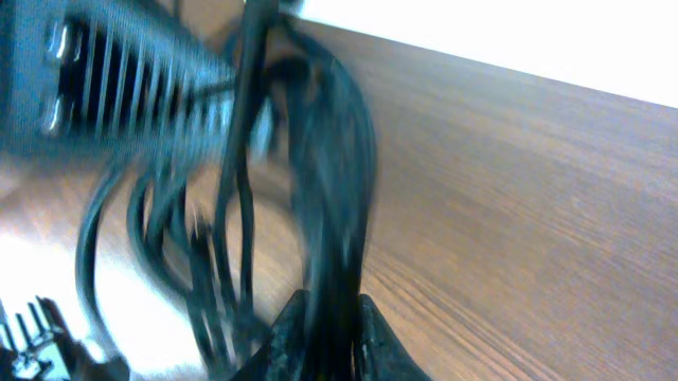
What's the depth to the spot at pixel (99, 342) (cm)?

roughly 47.3 cm

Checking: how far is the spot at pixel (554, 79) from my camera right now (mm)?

roughly 527 mm

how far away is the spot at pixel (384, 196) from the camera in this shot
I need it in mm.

roughly 486 mm

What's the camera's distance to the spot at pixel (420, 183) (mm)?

roughly 484 mm

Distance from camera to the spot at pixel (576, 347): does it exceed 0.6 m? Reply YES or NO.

NO

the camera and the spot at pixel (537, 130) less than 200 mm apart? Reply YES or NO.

NO

